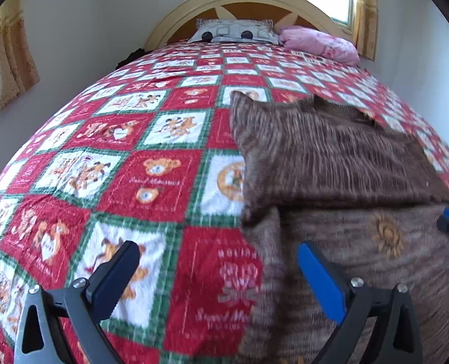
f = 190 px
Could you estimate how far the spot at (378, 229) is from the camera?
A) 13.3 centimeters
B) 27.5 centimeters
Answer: A
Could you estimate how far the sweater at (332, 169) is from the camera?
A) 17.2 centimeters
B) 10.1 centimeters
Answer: A
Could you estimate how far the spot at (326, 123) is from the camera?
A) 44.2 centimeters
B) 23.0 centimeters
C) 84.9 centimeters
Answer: B
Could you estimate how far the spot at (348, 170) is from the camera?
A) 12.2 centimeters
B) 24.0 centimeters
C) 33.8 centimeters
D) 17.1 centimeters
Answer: D
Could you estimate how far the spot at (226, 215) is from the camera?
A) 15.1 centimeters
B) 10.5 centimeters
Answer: A
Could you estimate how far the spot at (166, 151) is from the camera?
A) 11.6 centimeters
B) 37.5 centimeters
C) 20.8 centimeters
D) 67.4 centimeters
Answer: C
